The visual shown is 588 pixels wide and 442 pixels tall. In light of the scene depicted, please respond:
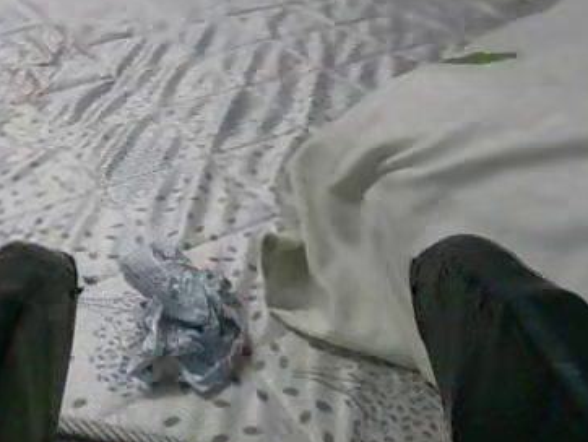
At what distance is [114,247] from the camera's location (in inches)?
17.57

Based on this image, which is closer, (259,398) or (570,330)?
(570,330)

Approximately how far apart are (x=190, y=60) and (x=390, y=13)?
0.898ft

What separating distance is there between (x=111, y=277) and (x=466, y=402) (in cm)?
36.0

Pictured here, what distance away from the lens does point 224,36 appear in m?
0.761

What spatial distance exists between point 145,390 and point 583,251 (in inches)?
8.88

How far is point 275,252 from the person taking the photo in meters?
0.392

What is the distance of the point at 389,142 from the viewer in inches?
14.89

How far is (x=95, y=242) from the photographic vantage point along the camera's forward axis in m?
0.449

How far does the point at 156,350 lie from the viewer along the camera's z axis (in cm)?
34.6

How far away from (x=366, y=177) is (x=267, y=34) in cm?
43.3

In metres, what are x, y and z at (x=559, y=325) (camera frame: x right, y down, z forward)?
(0.028, 0.011, 0.075)

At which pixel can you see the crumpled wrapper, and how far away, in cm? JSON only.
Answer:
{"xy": [181, 319], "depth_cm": 35.7}

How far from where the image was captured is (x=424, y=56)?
29.04 inches

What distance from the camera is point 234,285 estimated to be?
42.5 cm

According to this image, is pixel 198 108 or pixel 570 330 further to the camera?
pixel 198 108

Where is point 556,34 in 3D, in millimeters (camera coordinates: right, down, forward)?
(151, -108, 408)
